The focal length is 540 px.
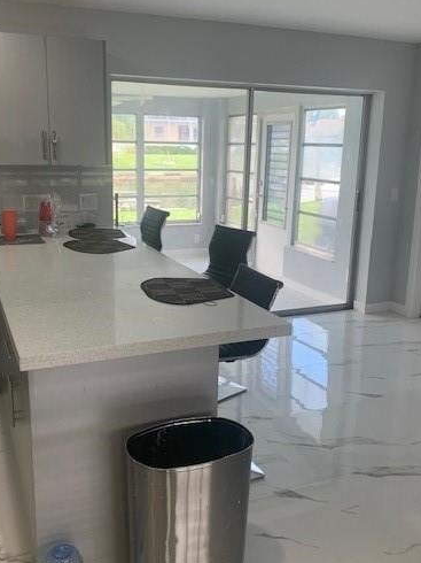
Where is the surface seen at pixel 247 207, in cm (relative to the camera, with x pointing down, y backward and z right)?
(-66, -483, 33)

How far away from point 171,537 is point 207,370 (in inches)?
22.0

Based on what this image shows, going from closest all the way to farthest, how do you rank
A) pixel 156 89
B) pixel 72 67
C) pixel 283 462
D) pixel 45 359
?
pixel 45 359, pixel 283 462, pixel 72 67, pixel 156 89

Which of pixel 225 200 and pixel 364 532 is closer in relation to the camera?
pixel 364 532

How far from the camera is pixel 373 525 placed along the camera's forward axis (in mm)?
2328

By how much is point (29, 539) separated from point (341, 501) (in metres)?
1.35

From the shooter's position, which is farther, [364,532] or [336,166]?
[336,166]

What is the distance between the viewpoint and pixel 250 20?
4029 mm

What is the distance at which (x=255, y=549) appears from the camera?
2.17 m

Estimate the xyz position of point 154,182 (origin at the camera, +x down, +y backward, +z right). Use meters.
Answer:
(-0.84, -4.51, -0.48)

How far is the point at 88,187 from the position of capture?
3.99 metres

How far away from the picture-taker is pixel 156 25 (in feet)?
12.8

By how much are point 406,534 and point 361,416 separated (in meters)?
1.02

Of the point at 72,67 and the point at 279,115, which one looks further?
the point at 279,115

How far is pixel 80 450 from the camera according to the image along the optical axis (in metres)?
1.80

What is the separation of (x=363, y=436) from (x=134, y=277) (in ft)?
5.24

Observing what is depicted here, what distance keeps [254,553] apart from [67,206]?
108 inches

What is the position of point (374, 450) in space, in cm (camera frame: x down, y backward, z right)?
(89, -290, 86)

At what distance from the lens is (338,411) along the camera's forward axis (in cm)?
332

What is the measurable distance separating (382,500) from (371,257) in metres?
3.10

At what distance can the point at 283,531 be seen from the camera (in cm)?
227

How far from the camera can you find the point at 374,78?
4.84m

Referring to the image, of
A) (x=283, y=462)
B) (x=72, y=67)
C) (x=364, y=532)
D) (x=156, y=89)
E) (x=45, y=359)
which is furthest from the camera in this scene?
(x=156, y=89)
